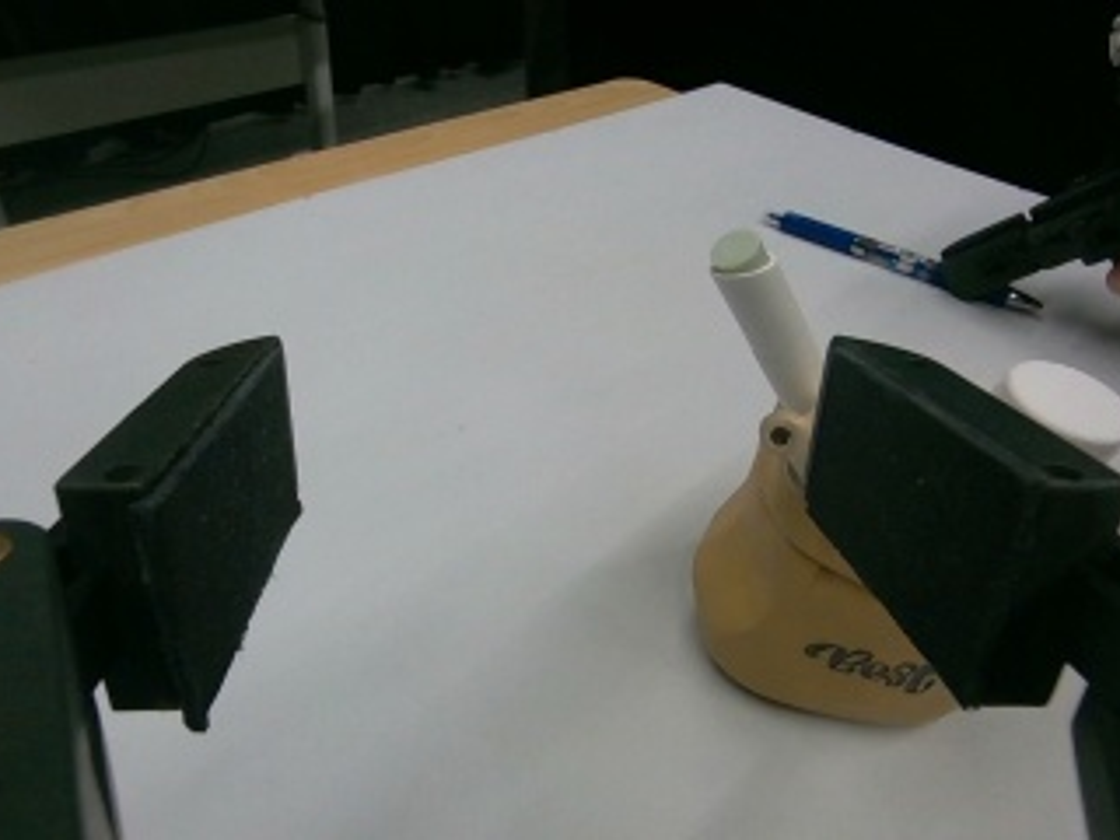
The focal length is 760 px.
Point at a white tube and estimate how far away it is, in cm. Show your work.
Pixel: (743, 267)
Endpoints: (745, 334), (795, 309)
Apparent span = √((795 − 745)² + (334 − 309)²) = 56 px
Actual span ≈ 1.1 cm
Distance = focal length × actual span / apparent span = 760 × 1.1 / 56 = 14.9 cm
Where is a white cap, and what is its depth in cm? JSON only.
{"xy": [1048, 390], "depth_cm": 16.4}
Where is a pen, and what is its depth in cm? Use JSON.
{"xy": [806, 229], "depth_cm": 43.7}
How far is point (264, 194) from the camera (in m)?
0.488
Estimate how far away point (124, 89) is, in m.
1.581
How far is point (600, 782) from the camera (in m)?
0.200
